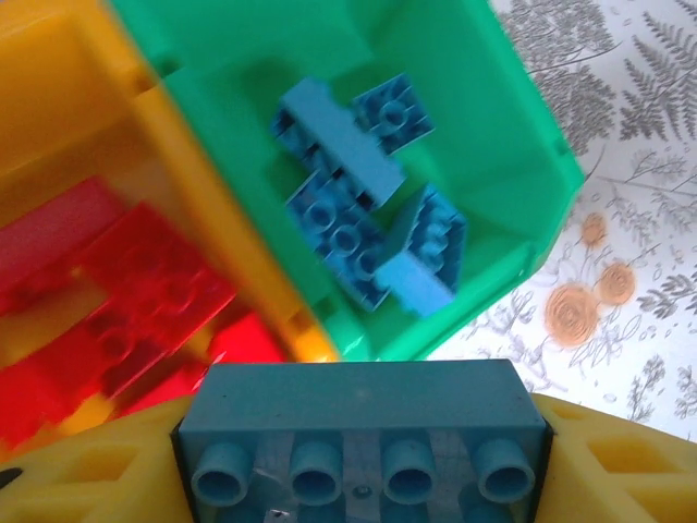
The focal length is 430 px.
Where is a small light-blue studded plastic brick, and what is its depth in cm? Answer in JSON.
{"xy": [390, 111], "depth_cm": 20.4}
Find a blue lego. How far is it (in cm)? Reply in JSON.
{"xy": [417, 441], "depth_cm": 7.0}
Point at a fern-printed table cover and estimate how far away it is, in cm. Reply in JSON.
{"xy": [596, 332], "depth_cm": 26.5}
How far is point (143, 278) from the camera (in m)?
0.154
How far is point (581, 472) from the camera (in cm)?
6.5
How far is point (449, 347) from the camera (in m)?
0.237
